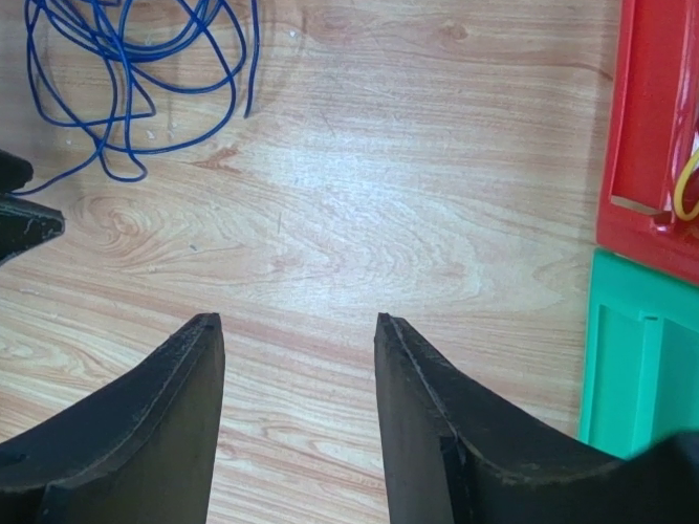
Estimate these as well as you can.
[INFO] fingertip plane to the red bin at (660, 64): 7.8 centimeters
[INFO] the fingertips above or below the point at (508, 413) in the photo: Above
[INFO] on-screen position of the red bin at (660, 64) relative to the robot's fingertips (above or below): Above
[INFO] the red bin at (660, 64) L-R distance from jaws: Right 10.2 centimeters
